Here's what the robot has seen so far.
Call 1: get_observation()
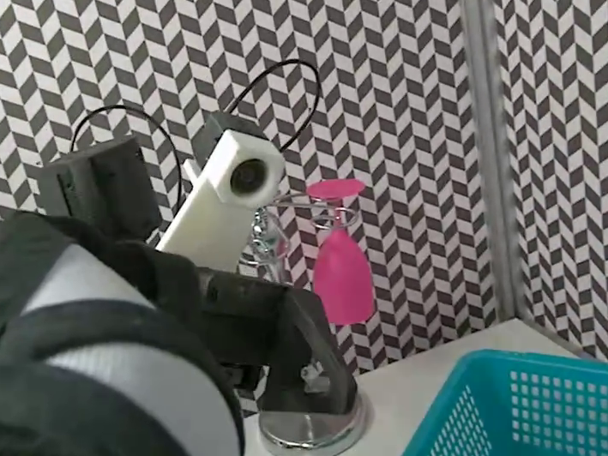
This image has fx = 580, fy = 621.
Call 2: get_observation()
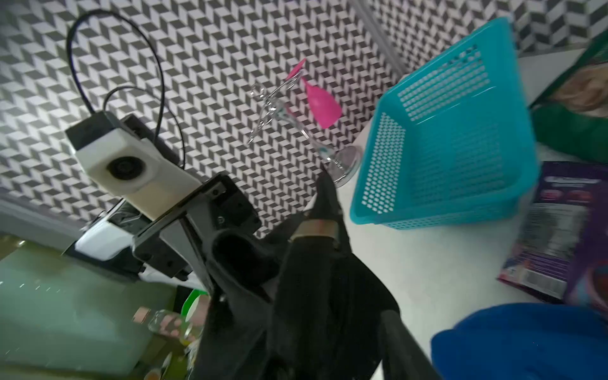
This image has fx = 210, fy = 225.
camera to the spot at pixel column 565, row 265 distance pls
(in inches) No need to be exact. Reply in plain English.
The camera is separated from the spot at pixel column 565, row 265 by 9 in.

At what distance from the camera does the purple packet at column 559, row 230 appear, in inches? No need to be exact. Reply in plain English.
The distance from the camera to the purple packet at column 559, row 230 is 9 in.

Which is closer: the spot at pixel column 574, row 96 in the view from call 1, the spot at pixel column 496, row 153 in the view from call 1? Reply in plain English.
Out of the spot at pixel column 574, row 96 in the view from call 1 and the spot at pixel column 496, row 153 in the view from call 1, closest to the camera is the spot at pixel column 574, row 96 in the view from call 1.

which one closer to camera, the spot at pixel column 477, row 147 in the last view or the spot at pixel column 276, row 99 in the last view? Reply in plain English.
Of the spot at pixel column 477, row 147 in the last view and the spot at pixel column 276, row 99 in the last view, the one in front from the camera's view is the spot at pixel column 477, row 147 in the last view.

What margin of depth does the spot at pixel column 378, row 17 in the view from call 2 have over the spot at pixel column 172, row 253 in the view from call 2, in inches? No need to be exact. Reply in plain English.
The depth of the spot at pixel column 378, row 17 in the view from call 2 minus the depth of the spot at pixel column 172, row 253 in the view from call 2 comes out to 17 in.

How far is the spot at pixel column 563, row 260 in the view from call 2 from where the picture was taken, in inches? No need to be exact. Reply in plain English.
The depth of the spot at pixel column 563, row 260 in the view from call 2 is 9 in.

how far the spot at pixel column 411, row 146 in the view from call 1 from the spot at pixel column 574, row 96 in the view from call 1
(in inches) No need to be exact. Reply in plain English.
Measured point to point, the spot at pixel column 411, row 146 in the view from call 1 and the spot at pixel column 574, row 96 in the view from call 1 are 8 in apart.

